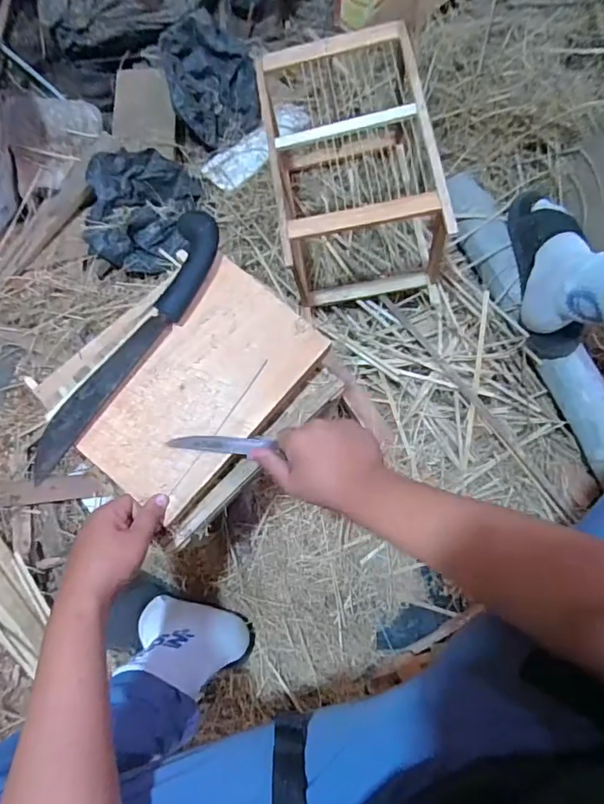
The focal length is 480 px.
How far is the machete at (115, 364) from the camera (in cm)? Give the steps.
Edges: (209, 213), (35, 483)
True size ~ 37.1 cm
Size in pixels = sqrt((209 - 35)**2 + (483 - 213)**2) = 321 px
Distance = focal length * true size / size in pixels = 480 * 37.1 / 321 = 55.5 cm
